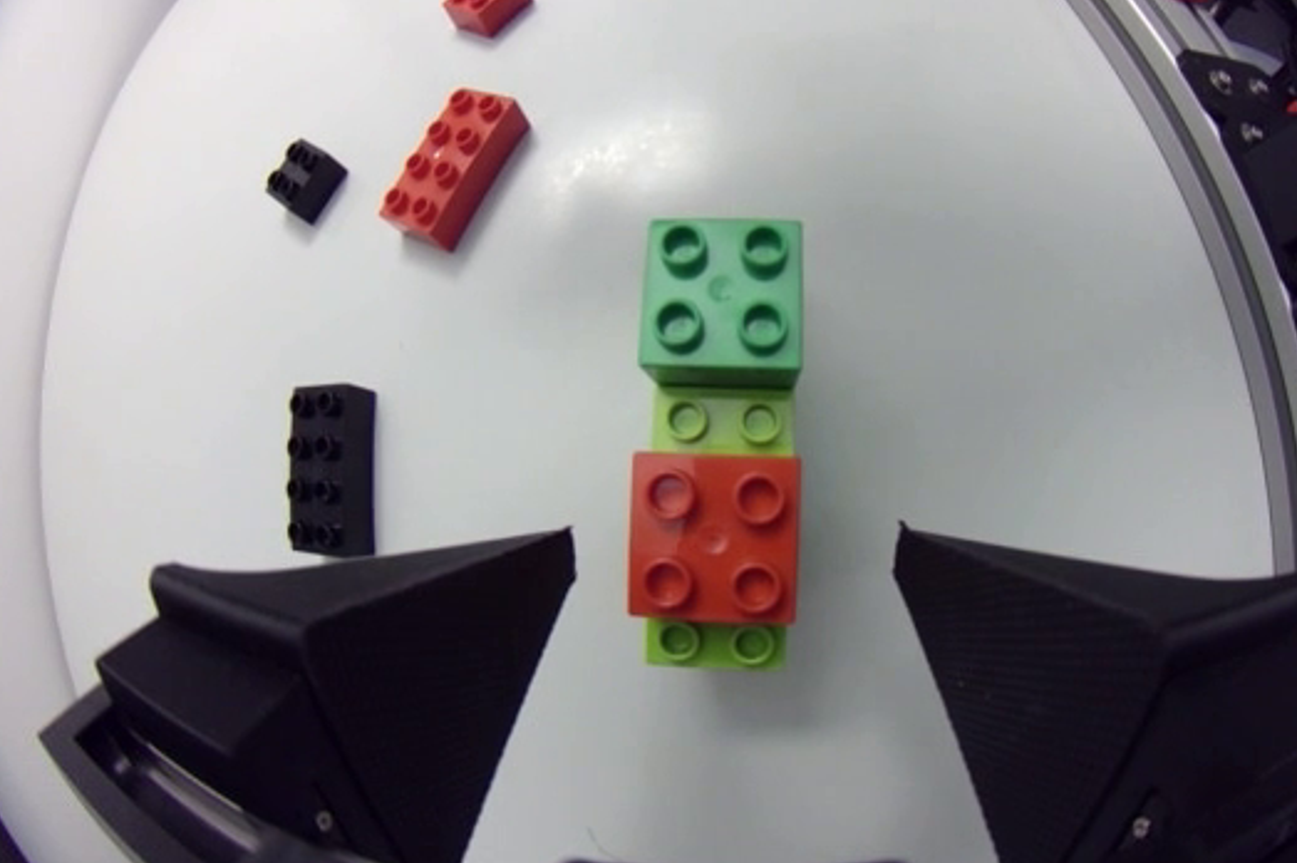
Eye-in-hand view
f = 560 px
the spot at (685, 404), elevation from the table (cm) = 6.3
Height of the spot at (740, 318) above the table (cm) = 8.0
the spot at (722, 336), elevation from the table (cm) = 7.7
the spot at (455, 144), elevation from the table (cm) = 2.3
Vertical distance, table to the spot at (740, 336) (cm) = 7.9
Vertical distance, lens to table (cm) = 18.0
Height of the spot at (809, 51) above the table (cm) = 0.0
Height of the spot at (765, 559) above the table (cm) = 7.6
